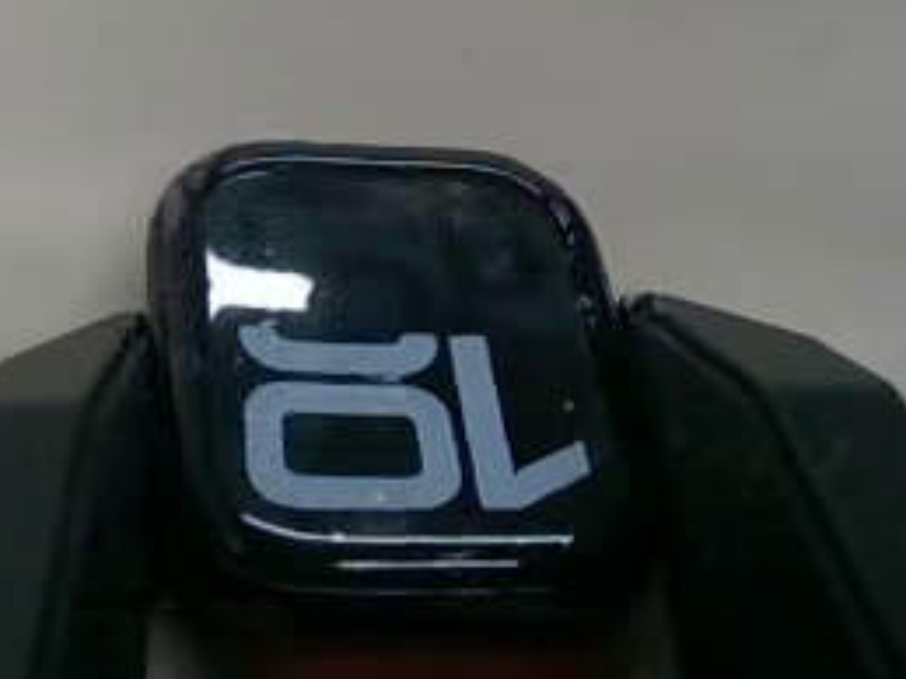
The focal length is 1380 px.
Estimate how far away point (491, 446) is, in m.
0.090
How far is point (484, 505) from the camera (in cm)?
8.7
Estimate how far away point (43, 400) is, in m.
0.083
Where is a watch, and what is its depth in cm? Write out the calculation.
Location: (407, 516)
Edges: (198, 616), (638, 583)
Size in pixels = sqrt((638 - 198)**2 + (616 - 583)**2) = 441 px
Real size ~ 2.8 cm
Depth = focal length * real size / size in pixels = 1380 * 2.8 / 441 = 8.8 cm
